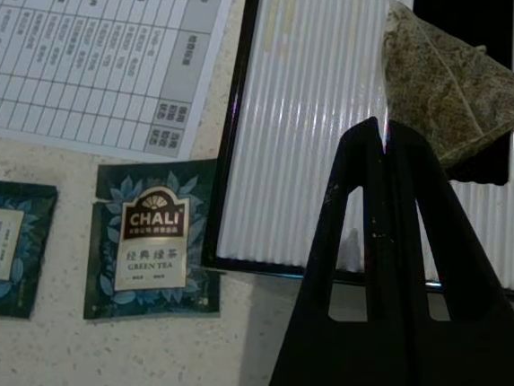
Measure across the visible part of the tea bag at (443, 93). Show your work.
Physical span ~ 4.5 cm
Edge pixels: (382, 46), (501, 137)
Span in the image = sqrt((501 - 382)**2 + (137 - 46)**2) = 150 px
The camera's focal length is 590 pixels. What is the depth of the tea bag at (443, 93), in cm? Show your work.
Depth = focal length * physical span / span in the image = 590 * 4.5 / 150 = 17.7 cm
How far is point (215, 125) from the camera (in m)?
0.340
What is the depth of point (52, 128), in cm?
34.8
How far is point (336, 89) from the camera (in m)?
0.178
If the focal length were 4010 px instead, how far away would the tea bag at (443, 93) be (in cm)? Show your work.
Depth = focal length * physical span / span in the image = 4010 * 4.5 / 150 = 120.3 cm
